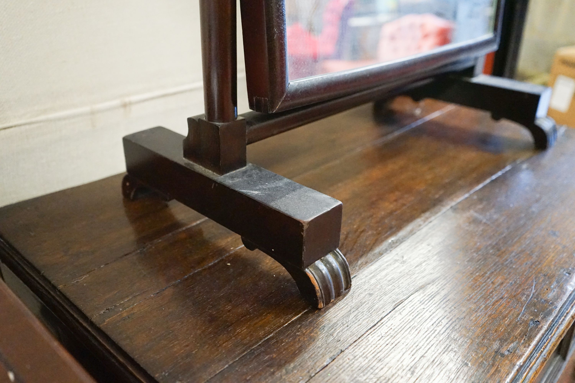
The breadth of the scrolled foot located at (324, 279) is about 33 millimeters.
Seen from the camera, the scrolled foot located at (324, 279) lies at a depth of 532 millimeters.
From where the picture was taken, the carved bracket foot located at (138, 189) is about 695 millimeters away.
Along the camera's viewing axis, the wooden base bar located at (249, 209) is 548 millimeters out.
